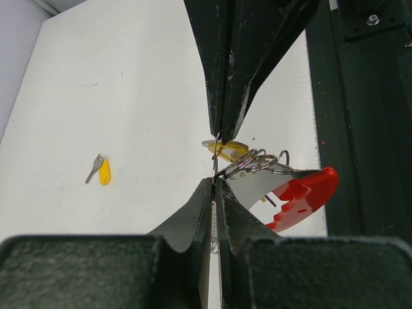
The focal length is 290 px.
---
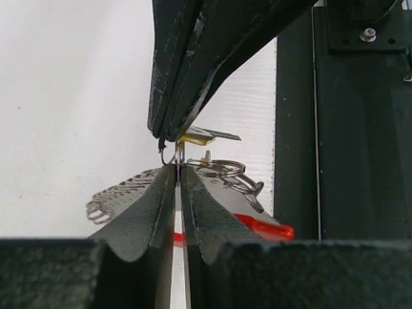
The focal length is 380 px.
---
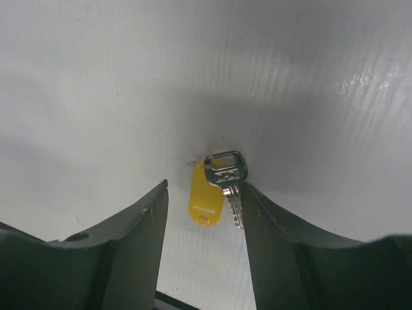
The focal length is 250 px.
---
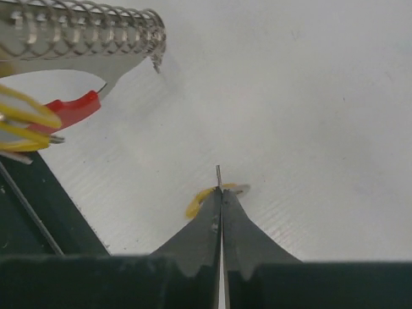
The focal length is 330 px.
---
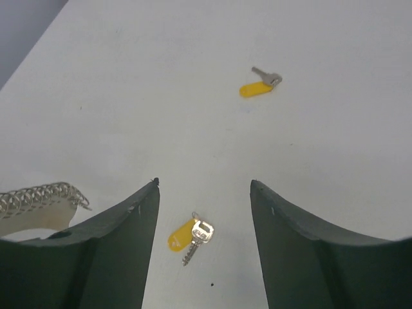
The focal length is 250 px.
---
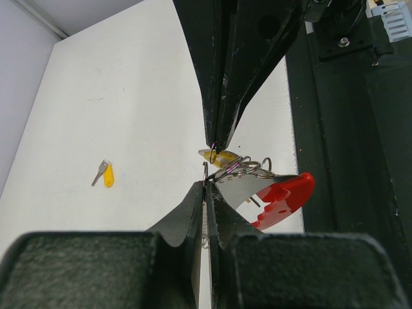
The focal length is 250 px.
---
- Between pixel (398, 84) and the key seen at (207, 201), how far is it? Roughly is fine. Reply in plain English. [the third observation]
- They're about 4 in apart.
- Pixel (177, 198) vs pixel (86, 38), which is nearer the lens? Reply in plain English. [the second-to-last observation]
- Pixel (177, 198) is closest.
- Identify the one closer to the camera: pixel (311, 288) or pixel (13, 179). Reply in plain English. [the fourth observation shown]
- Pixel (311, 288) is closer to the camera.
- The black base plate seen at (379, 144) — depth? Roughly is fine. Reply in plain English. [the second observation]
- Roughly 13 in from the viewpoint.
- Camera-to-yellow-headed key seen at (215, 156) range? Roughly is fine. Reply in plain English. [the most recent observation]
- About 6 in from the camera.
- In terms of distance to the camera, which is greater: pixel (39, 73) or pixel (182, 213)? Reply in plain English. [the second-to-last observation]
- My answer is pixel (39, 73).
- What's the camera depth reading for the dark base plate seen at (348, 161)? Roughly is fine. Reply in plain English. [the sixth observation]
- Roughly 12 in from the viewpoint.
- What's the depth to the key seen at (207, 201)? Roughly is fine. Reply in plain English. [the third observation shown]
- I'd estimate 6 in.
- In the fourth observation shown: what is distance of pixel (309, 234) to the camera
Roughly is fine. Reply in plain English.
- I'd estimate 10 in.
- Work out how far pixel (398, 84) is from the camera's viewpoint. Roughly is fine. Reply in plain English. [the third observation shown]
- Roughly 4 in.
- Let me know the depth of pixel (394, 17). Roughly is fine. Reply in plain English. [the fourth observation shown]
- It's about 11 in away.
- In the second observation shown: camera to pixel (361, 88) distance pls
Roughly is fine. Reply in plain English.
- Around 13 in.
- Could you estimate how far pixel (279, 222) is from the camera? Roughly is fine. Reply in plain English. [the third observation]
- Approximately 3 in.
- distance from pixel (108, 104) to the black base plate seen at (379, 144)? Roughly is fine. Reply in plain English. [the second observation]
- About 10 in apart.
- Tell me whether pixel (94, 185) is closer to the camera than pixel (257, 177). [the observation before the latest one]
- Nope
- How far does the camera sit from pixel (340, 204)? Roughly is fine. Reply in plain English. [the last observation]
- 12 in, roughly.
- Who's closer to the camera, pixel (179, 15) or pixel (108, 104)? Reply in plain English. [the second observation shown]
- That would be pixel (179, 15).
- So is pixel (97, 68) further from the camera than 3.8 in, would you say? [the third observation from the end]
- Yep
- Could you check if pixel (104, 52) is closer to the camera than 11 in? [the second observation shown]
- Nope
